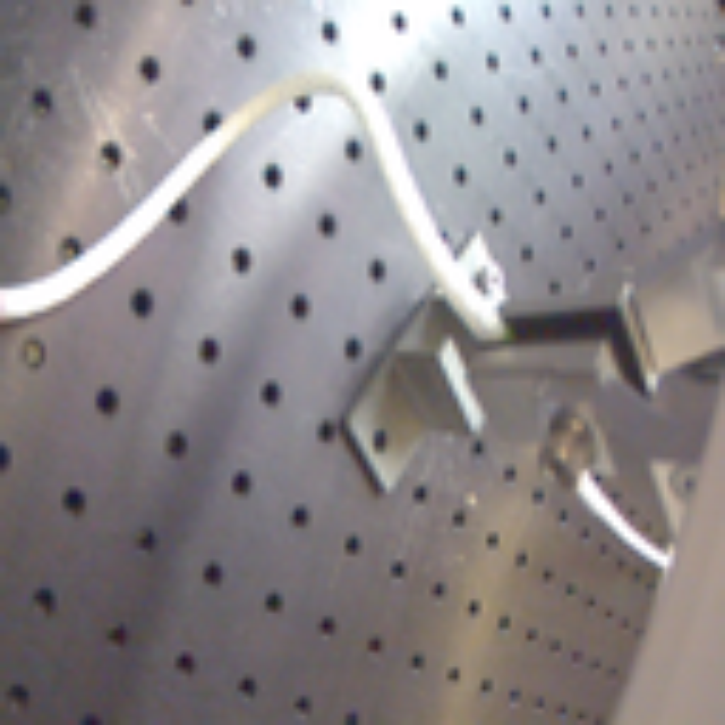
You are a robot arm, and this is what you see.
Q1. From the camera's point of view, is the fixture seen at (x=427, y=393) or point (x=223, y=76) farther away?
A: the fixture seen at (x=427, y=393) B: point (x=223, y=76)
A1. A

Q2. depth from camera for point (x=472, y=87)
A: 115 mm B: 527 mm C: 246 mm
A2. C

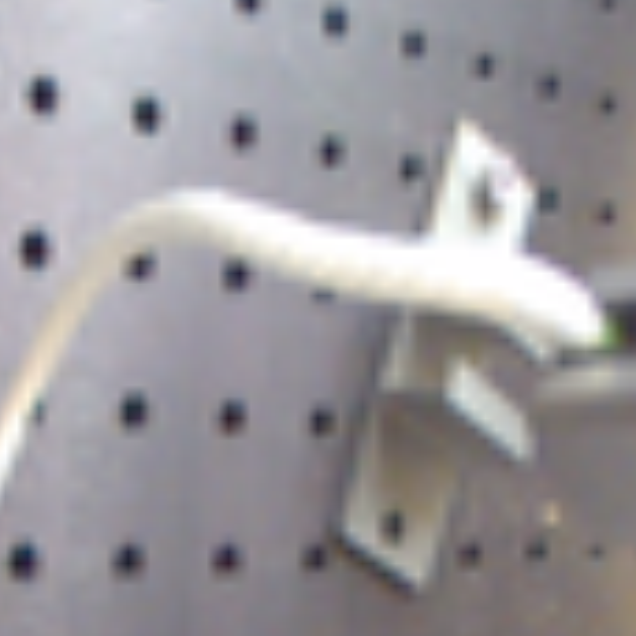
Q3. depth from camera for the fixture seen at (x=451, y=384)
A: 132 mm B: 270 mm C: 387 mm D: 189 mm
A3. B

